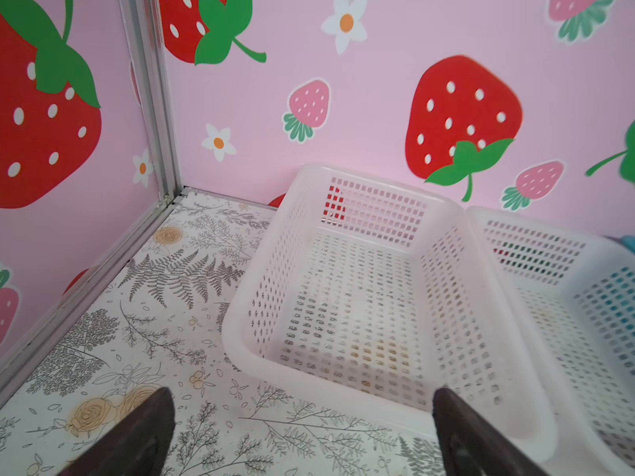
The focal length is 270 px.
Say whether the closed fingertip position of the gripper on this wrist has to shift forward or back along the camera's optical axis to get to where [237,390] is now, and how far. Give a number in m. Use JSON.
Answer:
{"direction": "forward", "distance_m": 0.175}

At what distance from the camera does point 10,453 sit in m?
0.195

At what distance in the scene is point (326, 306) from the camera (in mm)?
360

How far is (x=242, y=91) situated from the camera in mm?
437

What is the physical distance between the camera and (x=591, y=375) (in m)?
0.371

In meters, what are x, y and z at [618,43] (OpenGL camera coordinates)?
(0.388, 0.234, -0.376)

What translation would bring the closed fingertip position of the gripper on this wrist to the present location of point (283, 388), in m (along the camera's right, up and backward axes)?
(-0.019, -0.045, -0.092)

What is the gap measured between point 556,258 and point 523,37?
32.4 centimetres

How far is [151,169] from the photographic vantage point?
0.483 m

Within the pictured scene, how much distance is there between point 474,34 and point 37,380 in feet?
2.054

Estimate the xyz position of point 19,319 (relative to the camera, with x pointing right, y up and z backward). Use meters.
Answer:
(-0.340, -0.087, -0.284)

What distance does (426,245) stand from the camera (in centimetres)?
46.2

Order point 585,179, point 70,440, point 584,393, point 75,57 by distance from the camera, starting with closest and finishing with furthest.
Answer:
point 70,440 → point 75,57 → point 584,393 → point 585,179

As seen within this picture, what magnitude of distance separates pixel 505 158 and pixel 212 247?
0.499 meters

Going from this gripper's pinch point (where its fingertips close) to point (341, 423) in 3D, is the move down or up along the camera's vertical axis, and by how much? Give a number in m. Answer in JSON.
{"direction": "down", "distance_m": 0.123}

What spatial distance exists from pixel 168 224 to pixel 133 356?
21.4 centimetres

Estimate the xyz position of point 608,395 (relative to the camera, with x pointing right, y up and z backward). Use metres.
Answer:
(0.375, -0.191, -0.353)

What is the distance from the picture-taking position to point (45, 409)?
221mm

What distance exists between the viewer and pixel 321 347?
0.314 m

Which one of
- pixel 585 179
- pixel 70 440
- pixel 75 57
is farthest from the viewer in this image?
pixel 585 179

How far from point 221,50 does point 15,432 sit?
476mm

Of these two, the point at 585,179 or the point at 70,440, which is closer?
the point at 70,440

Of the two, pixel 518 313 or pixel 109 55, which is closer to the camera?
pixel 518 313

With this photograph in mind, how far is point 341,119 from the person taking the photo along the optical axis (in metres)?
0.450

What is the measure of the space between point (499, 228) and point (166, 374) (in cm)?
51.7

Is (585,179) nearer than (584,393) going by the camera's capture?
No

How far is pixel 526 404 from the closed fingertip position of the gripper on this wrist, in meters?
0.220
